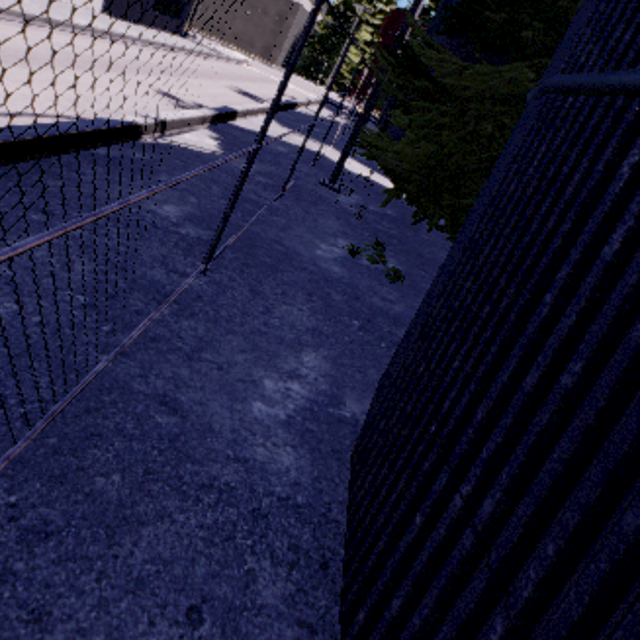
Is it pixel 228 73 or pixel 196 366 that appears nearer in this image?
pixel 196 366

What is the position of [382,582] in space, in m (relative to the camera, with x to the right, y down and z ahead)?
(0.27, 1.18, 3.25)

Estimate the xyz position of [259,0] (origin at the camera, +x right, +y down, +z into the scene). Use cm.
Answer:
(-696, -3690, 6653)

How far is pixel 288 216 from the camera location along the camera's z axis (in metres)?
10.3

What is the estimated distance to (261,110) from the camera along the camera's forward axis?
878 inches

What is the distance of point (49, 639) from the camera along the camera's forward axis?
2.71m

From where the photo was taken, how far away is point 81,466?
3.54m

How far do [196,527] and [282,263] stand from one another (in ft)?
15.9

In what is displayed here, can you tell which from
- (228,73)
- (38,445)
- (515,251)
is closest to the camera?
(515,251)

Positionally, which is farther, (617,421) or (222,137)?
(222,137)

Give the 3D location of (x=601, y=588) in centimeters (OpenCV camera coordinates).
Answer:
(77, 71, 199)

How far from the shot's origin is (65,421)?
148 inches

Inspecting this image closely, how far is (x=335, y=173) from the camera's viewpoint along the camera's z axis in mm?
14176

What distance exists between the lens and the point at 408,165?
11.6 meters

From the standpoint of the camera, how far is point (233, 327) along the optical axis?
230 inches

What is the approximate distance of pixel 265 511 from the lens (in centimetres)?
397

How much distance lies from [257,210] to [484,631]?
8027 mm

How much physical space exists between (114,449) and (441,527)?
1920 millimetres

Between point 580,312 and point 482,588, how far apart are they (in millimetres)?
1049

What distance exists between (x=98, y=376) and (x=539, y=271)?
2904mm

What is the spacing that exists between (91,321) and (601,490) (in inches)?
149

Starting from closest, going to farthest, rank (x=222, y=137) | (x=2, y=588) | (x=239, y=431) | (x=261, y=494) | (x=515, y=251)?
(x=2, y=588) → (x=515, y=251) → (x=261, y=494) → (x=239, y=431) → (x=222, y=137)

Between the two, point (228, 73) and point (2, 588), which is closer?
point (2, 588)
